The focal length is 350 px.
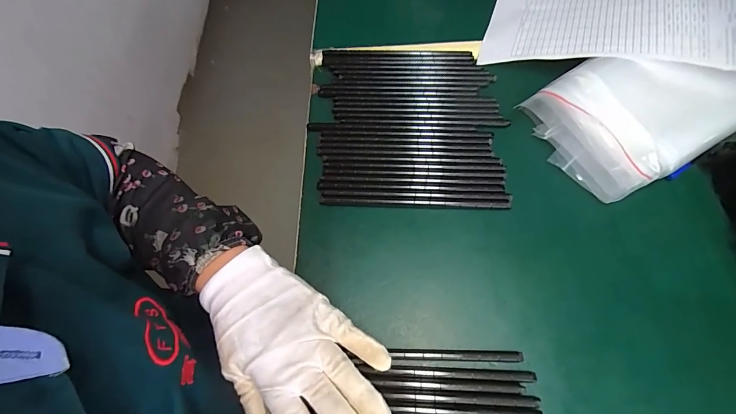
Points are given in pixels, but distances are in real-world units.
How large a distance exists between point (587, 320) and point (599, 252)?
6.4 cm

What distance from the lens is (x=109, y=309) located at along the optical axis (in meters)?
0.197

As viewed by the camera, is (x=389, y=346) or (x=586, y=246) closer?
(x=389, y=346)

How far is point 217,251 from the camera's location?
0.908 feet

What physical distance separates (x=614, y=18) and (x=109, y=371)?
537mm

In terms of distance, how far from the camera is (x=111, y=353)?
0.188m

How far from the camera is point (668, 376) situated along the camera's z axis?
26.1cm

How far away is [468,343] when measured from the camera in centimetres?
26.9

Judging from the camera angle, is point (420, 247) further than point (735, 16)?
No

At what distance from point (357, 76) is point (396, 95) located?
0.176ft

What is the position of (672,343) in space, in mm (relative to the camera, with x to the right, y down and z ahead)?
(237, 106, 273)

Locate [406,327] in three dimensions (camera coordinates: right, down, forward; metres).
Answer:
(0.030, 0.096, 0.278)

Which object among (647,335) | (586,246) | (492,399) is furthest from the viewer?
(586,246)

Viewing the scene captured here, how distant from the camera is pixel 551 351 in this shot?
0.878 ft

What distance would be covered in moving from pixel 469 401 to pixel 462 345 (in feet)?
0.123

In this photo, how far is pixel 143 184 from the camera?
0.989 ft

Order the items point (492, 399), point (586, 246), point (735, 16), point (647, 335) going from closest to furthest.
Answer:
point (492, 399)
point (647, 335)
point (586, 246)
point (735, 16)

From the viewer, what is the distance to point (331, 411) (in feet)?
0.768

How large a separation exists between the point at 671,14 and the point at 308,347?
48.2 cm

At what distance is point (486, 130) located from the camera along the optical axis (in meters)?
0.359

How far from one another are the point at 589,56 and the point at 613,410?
32.2cm

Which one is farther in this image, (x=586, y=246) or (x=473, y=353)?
(x=586, y=246)

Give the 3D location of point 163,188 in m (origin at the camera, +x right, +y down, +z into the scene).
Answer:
(-0.181, -0.017, 0.309)
